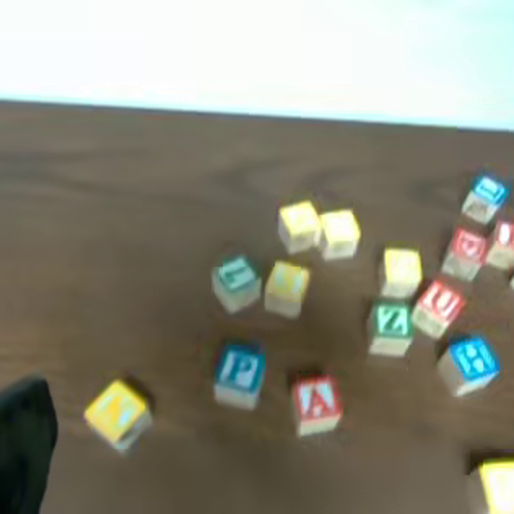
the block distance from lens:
36.9 centimetres
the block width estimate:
3.2 centimetres
